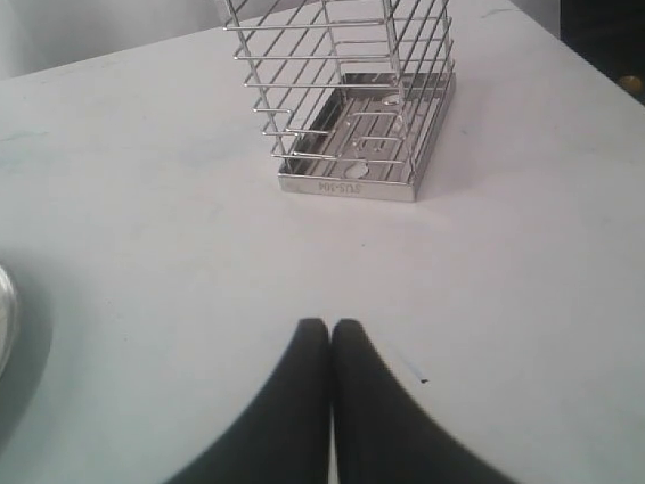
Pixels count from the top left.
Of the point at (188,156) and the point at (578,386), the one nearer the lens is the point at (578,386).
The camera is separated from the point at (204,226) by 41.6 cm.
The distance from the camera to the point at (547,335) is 29.4 cm.
Looking through the camera, the point at (76,284) is about 39.4 cm away.
